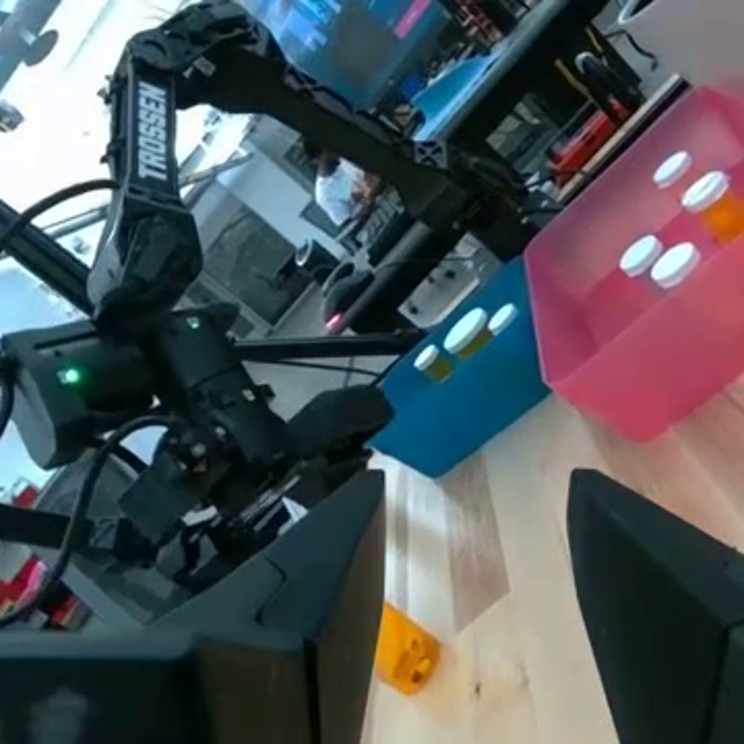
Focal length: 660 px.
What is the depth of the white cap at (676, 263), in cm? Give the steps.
True span ~ 2.8 cm
Opposite edges: (657, 283), (694, 247)
Span in the image = sqrt((694 - 657)**2 + (283 - 247)**2) = 52 px
Depth = focal length * true span / span in the image = 660 * 2.8 / 52 = 35.5 cm
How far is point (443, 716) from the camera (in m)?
0.38
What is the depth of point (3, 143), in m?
3.30
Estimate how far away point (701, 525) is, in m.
0.32
